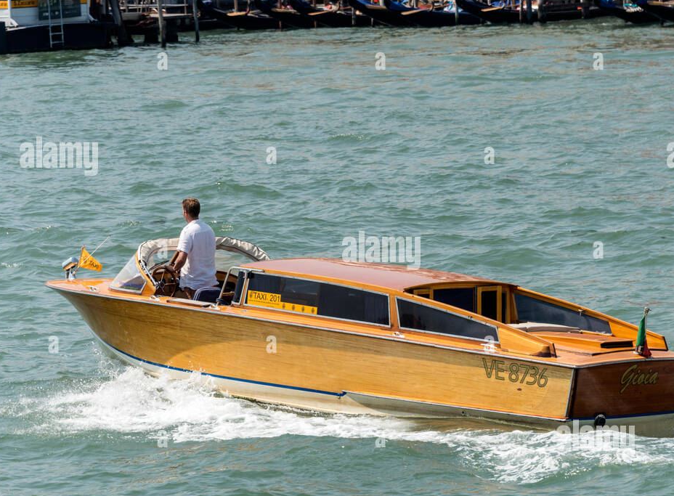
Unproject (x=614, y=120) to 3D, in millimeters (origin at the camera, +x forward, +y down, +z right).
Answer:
(27354, -2704, 5892)

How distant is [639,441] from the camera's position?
10.8 metres

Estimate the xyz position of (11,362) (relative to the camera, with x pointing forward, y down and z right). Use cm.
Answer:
(1427, 126, -357)

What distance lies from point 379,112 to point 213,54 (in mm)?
15444

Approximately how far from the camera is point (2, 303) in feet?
54.4

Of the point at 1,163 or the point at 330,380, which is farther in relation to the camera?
the point at 1,163

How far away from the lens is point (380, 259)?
1745 centimetres

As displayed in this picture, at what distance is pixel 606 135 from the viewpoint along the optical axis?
25.9 m

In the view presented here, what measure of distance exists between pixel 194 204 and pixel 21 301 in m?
4.81

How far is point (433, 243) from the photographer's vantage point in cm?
1824

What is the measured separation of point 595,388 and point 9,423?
5580 millimetres

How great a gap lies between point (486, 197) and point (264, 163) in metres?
5.39

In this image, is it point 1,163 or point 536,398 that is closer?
point 536,398

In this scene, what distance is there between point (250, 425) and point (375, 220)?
813cm

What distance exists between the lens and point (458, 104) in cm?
3059

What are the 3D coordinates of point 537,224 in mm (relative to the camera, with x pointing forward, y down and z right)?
(19020, -345, 2969)

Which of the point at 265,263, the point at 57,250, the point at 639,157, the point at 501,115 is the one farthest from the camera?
the point at 501,115

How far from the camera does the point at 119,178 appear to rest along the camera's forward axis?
2390 centimetres

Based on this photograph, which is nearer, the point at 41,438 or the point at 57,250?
the point at 41,438

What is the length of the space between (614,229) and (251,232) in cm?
538

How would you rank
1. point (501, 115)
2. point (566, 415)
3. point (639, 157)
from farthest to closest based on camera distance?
point (501, 115) > point (639, 157) > point (566, 415)

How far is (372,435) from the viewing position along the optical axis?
37.4 feet

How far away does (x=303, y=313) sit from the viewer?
11.9 m
